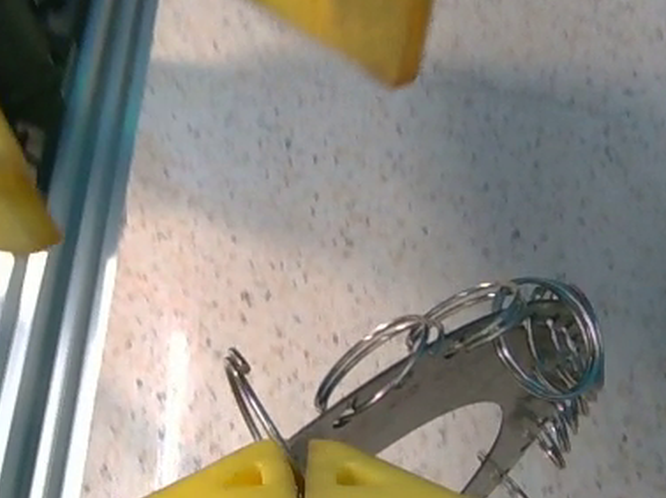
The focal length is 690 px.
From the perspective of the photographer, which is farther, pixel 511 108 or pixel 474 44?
pixel 474 44

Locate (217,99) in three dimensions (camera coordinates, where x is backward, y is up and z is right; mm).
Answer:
(-380, 84, -64)

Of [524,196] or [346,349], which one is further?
[524,196]

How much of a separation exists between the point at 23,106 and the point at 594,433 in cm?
33.3

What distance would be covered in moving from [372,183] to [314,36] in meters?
0.239

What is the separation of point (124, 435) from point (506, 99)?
242 mm

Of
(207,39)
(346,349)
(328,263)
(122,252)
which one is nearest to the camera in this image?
(346,349)

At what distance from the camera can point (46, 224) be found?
6.4 centimetres

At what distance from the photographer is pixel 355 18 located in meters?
0.085

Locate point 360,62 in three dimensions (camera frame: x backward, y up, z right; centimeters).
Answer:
(-9.0, 2.5, 0.4)

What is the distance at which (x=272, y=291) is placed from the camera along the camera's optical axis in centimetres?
31.7

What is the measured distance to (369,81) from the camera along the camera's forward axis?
36.9cm

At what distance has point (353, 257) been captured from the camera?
0.319 m

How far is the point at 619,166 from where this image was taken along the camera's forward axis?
1.054ft

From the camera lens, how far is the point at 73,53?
1.373 feet

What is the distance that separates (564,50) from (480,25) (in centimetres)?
4.7

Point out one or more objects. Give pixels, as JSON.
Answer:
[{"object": "keyring", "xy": [432, 384]}]

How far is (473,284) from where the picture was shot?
304 millimetres
